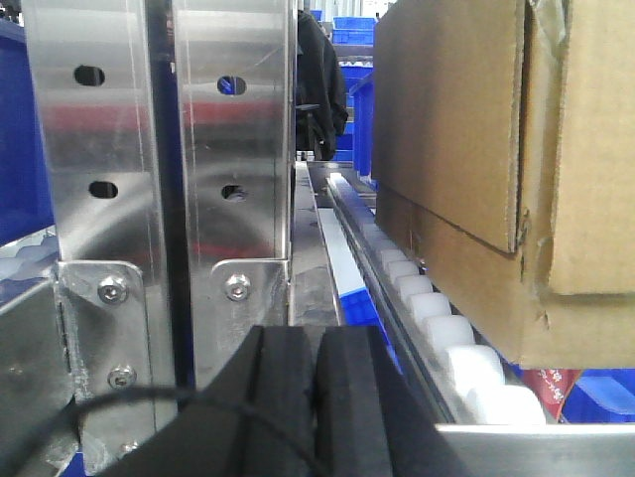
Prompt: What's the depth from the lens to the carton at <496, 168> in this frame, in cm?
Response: 23.0 cm

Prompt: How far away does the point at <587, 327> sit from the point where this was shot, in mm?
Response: 226 mm

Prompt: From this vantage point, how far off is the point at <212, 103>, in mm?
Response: 213 mm

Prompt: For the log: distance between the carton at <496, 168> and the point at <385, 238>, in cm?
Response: 25.2 cm

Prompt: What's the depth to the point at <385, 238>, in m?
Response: 0.477 m

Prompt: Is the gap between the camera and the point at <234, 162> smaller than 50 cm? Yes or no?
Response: yes

